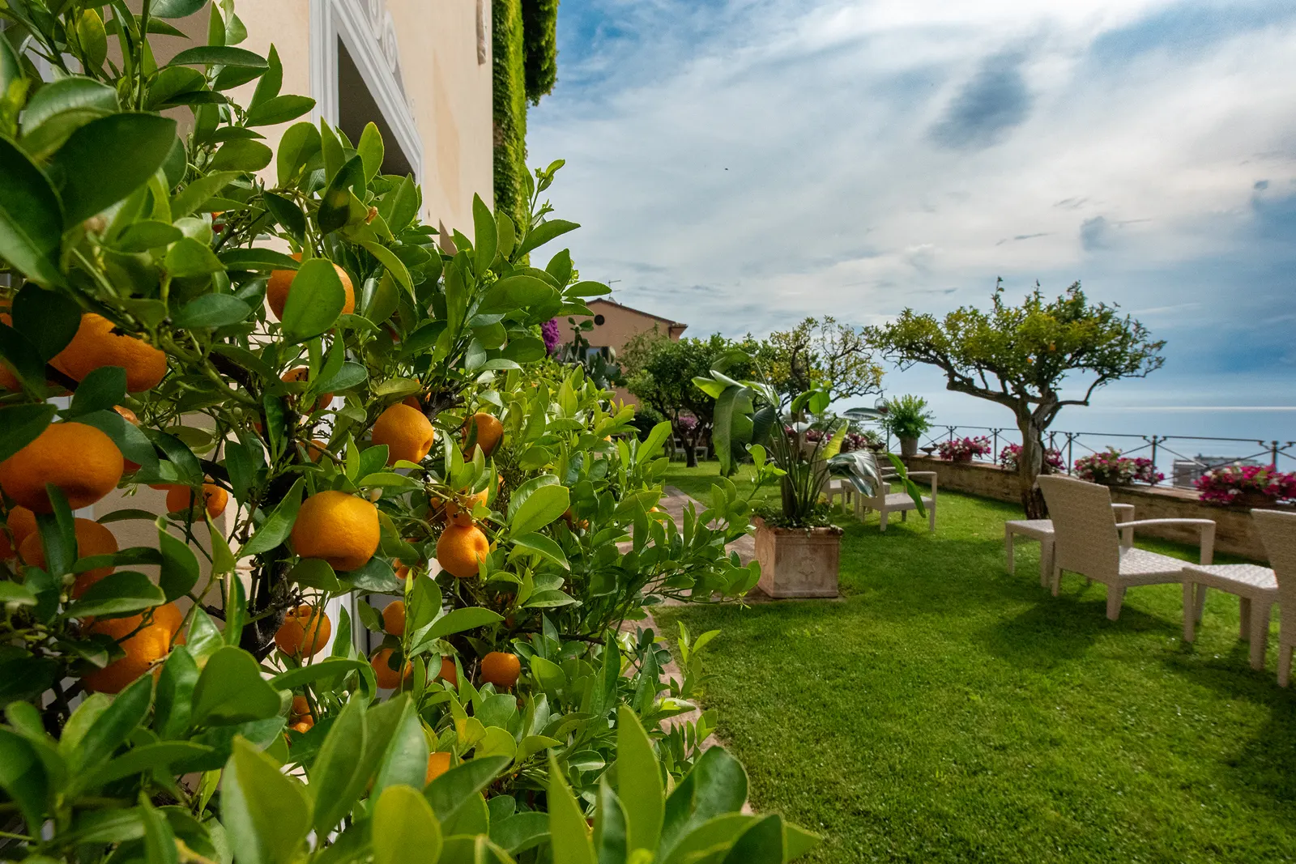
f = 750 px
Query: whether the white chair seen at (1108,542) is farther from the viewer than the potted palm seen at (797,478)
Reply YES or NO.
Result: NO.
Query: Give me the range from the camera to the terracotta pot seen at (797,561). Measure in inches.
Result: 181.8 in.
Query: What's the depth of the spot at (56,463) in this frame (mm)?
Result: 1057 mm.
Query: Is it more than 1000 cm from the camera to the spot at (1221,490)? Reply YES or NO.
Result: NO.
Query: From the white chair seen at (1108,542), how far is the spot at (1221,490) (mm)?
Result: 2759 mm.
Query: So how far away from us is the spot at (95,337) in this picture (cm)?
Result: 107.9 cm.
